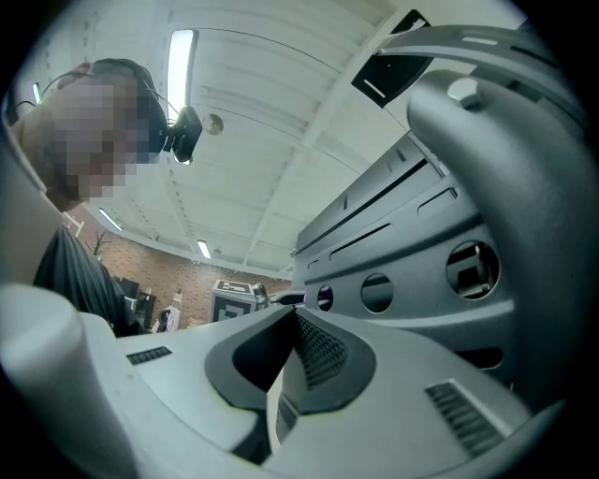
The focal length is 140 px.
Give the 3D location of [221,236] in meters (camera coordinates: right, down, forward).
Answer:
(-1.717, -0.038, 2.932)

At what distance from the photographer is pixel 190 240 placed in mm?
3105

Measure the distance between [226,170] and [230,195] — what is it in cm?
45.1

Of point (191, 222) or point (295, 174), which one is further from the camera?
point (191, 222)

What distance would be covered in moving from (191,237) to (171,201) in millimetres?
1412

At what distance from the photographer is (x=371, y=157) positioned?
4.236 ft

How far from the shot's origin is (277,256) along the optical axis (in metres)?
3.624

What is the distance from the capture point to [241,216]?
234.3 cm

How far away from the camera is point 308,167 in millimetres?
1495

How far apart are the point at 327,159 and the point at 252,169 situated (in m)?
0.871

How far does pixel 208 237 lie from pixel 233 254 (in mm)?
923

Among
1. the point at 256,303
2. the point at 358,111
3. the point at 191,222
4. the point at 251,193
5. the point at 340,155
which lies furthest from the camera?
the point at 191,222

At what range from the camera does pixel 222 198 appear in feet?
6.489

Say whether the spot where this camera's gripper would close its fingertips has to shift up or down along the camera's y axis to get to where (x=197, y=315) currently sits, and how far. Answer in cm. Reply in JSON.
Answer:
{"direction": "down", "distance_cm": 203.6}

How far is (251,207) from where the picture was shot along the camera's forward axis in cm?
213.0

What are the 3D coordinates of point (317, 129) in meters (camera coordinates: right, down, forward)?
(0.170, -0.946, 1.049)

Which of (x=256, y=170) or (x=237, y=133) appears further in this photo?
(x=256, y=170)

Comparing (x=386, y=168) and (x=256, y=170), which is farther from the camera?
(x=256, y=170)

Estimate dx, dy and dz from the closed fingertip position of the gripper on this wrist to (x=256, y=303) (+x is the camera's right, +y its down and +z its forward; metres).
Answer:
(-0.048, 0.034, 0.066)

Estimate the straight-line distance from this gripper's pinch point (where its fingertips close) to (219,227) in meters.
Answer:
3.021

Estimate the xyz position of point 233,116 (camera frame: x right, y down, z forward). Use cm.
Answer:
(-59.1, -111.3, 98.7)

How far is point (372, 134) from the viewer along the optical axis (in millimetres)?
1074

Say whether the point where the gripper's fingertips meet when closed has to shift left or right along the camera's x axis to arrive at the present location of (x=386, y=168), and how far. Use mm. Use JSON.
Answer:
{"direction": "right", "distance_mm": 169}

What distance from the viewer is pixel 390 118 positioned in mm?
902

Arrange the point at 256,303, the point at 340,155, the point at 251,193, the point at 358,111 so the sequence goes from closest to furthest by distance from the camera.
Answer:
the point at 256,303
the point at 358,111
the point at 340,155
the point at 251,193

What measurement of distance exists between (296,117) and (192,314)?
4653 millimetres

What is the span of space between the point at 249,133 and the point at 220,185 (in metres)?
0.903
